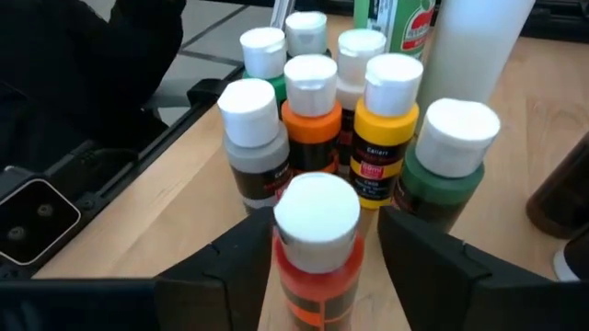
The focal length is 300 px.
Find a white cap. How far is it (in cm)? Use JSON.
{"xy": [461, 127], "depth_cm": 11.5}
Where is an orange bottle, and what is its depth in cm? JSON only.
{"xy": [317, 240], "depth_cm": 8.5}
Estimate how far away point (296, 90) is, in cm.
14.8
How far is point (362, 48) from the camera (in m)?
0.161
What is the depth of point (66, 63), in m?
0.405
